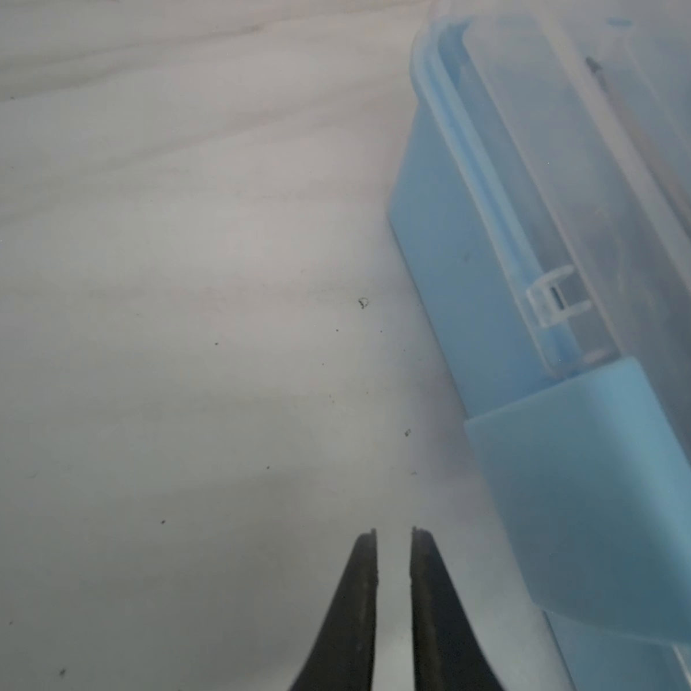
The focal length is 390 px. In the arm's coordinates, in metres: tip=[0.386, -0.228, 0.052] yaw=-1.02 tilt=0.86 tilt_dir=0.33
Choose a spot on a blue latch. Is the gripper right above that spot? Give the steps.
Blue latch: pixel (608, 508)
Where the gripper would land: (361, 542)
Gap right in the picture ≈ 0.036 m
Gap up in the picture ≈ 0.011 m
Picture right, in the arm's axes = (cos(yaw), sin(yaw)) = (cos(-1.02), sin(-1.02)) = (0.523, -0.852)
Picture up, in the arm's axes = (-sin(yaw), cos(yaw)) = (0.852, 0.523)
Move = gap right × picture right + gap up × picture up = 0.036 × (0.523, -0.852) + 0.011 × (0.852, 0.523) = (0.028, -0.025) m
Goal = tip + move = (0.386, -0.228) + (0.028, -0.025) = (0.414, -0.253) m
Distance to move = √(0.028² + (-0.025)²) = 0.038 m
Lined up (within 0.02 m)? 0.038 ≥ 0.02, so no
